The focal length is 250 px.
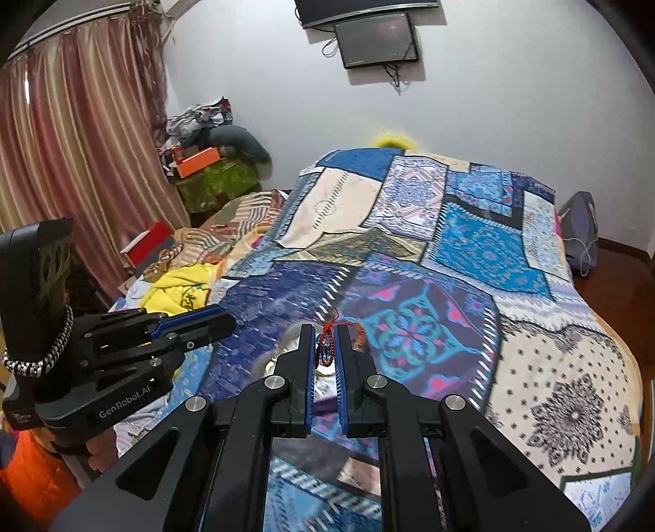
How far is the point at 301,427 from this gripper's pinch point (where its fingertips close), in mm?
65

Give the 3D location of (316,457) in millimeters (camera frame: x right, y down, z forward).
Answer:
(-3, 173, 189)

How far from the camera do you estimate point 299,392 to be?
0.075 meters

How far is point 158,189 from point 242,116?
0.817 m

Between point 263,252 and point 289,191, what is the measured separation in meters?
0.620

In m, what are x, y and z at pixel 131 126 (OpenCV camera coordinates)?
(-1.375, -1.057, 1.238)

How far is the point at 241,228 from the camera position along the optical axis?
3.330 feet

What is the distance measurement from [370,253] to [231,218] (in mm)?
903

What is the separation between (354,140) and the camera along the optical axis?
4.421 ft

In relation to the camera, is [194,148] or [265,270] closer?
[265,270]

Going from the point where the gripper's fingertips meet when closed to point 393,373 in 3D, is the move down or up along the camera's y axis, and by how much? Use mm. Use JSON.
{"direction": "down", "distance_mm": 70}

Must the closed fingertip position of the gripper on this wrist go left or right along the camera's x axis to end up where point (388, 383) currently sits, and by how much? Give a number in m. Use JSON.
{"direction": "right", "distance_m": 0.022}

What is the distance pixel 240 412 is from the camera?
0.063m

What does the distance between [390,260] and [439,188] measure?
354 mm

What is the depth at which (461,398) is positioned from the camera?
0.065 metres

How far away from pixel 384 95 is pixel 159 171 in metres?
1.610

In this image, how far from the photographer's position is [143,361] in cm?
10.0

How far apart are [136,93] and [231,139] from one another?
103.8 centimetres

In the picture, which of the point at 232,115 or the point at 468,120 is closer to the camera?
the point at 468,120

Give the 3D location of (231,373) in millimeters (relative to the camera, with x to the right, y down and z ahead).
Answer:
(-105, 122, 272)

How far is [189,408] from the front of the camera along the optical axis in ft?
0.203

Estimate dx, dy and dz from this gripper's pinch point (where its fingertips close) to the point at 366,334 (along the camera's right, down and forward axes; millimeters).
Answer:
(52, 35, 145)

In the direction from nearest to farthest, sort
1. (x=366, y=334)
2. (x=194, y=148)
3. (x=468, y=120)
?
(x=366, y=334) → (x=468, y=120) → (x=194, y=148)

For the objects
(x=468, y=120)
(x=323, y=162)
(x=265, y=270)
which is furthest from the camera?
(x=468, y=120)

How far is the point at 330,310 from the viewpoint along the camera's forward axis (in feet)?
1.017

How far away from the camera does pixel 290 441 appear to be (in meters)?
0.202
